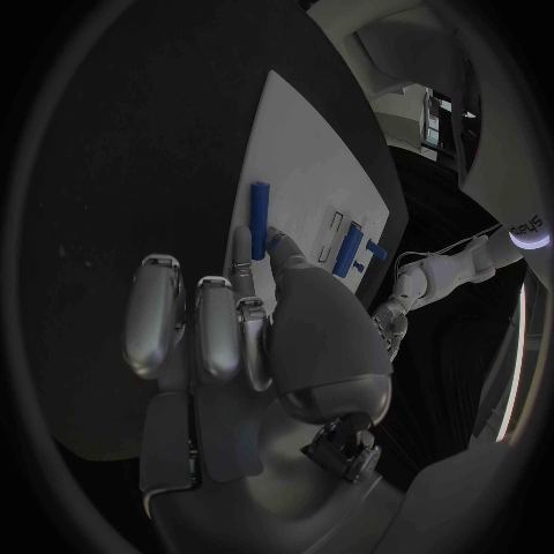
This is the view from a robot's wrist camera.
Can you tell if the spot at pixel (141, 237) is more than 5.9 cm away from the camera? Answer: yes
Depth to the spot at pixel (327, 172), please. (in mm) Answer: 147 mm
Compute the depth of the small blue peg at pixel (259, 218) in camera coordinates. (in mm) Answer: 116 mm
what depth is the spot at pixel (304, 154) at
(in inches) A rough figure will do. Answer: 5 in
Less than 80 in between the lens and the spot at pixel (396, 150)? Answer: yes
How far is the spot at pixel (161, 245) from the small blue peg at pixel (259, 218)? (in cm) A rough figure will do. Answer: 8 cm
